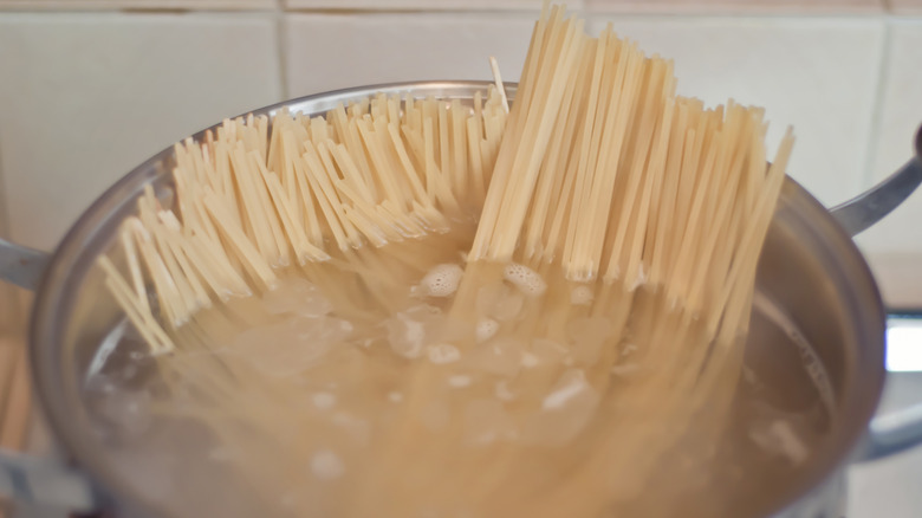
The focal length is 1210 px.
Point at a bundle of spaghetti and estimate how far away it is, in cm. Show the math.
Pixel: (299, 198)
Edges: (108, 272), (505, 116)
Apparent size = sqrt((505 - 108)^2 + (272 - 116)^2) = 427 px
Real size ≈ 11.0 cm
Distance from the camera = focal length * real size / apparent size = 1210 * 11.0 / 427 = 31.2 cm
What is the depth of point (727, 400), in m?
0.280
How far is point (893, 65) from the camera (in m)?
0.367
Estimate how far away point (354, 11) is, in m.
0.361
